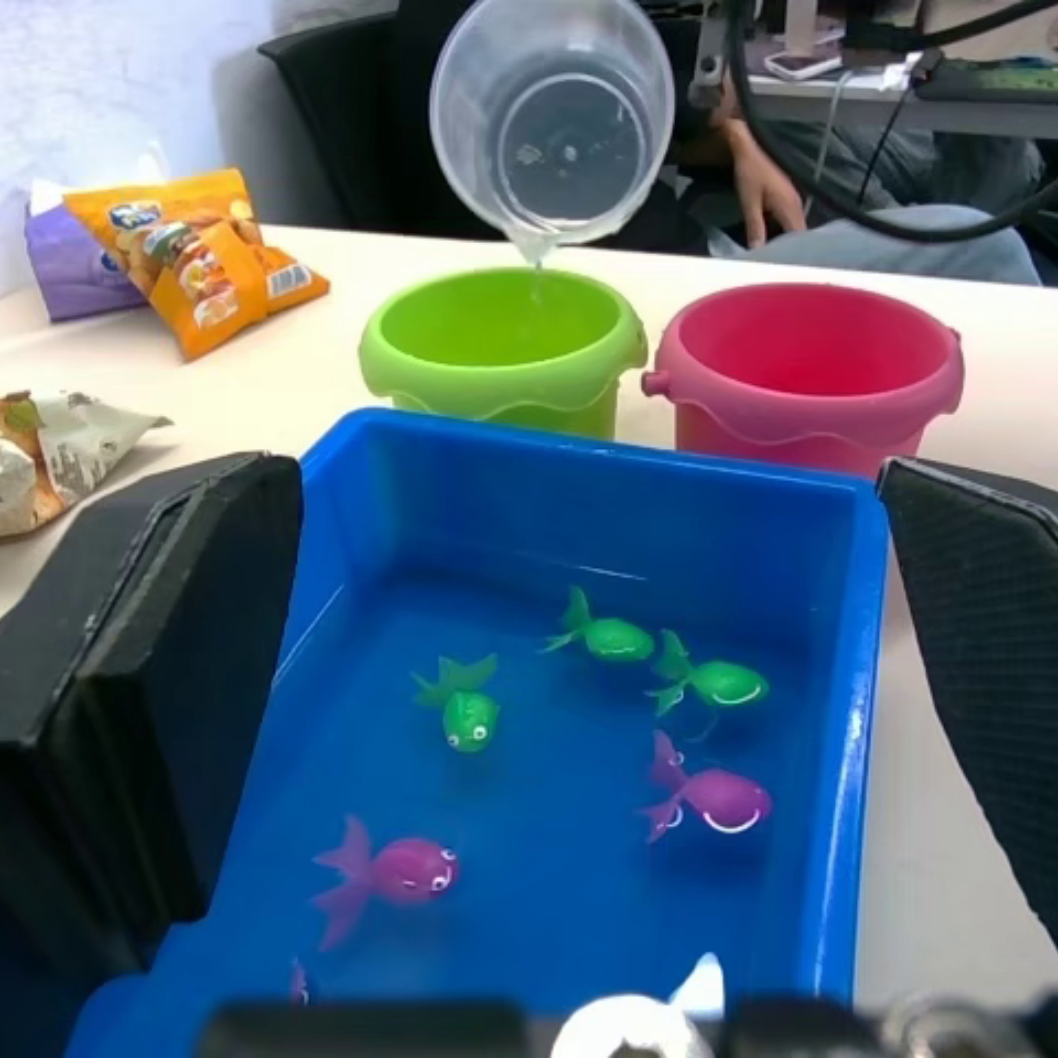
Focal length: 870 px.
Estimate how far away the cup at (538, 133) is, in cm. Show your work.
Real size ≈ 10.4 cm
Opposite edges: (430, 133), (671, 133)
Size in the image = 671 − 430 = 241 px
Distance = focal length × real size / size in the image = 870 × 10.4 / 241 = 37.5 cm
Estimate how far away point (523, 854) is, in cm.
25.7
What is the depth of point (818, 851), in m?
0.197
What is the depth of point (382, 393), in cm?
34.3
